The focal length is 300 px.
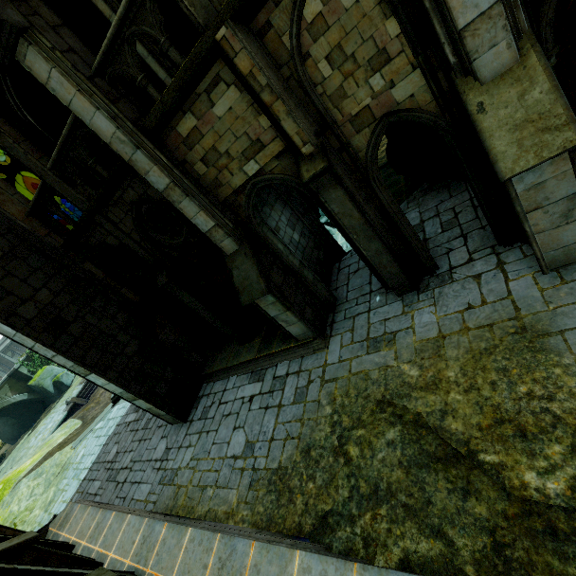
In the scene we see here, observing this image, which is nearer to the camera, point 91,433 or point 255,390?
point 255,390

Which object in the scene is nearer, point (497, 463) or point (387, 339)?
point (497, 463)

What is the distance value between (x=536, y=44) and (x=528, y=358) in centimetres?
453

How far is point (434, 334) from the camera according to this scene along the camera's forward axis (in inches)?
255

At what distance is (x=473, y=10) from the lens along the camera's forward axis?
395cm

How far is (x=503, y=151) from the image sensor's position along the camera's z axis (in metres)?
4.44

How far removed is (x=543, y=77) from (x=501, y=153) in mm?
969

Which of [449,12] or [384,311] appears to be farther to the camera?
[384,311]

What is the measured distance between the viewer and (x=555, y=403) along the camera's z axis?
4.40 meters

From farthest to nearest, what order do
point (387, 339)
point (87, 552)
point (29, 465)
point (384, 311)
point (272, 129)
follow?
point (29, 465) → point (87, 552) → point (384, 311) → point (387, 339) → point (272, 129)

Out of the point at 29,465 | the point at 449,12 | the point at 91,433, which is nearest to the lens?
the point at 449,12

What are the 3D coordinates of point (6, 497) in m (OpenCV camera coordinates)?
(-16.15, 12.03, 17.11)

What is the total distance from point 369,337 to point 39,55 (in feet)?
28.9

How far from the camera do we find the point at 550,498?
381 cm

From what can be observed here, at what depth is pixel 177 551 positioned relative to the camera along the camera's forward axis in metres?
6.85

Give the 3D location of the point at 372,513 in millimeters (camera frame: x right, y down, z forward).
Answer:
(1384, 3690, 4927)

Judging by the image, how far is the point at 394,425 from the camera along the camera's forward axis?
18.4 ft

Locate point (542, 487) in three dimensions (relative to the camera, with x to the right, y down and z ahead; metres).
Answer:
(3.29, 2.58, 3.93)

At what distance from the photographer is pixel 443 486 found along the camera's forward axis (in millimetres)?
4529

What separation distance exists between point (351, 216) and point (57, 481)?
19998mm

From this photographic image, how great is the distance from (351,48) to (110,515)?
13916 millimetres

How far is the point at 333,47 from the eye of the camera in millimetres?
4947

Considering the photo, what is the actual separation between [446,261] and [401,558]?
239 inches
